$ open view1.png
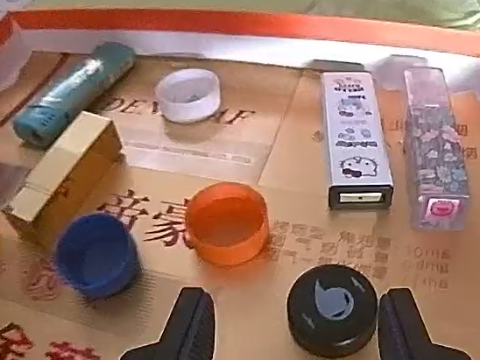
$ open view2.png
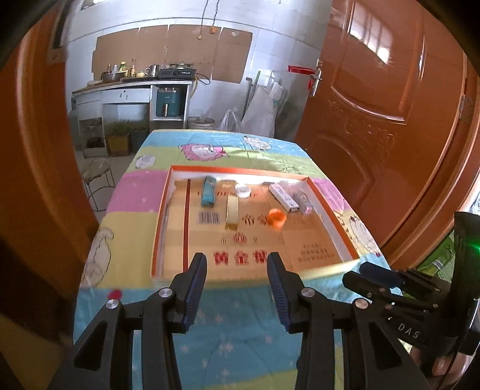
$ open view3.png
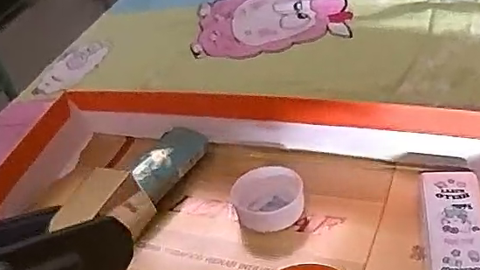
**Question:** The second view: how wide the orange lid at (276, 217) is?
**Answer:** 32 mm

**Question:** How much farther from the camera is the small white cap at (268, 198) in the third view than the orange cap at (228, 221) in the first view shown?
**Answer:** 30 mm

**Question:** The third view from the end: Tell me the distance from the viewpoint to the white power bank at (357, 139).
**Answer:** 221 mm

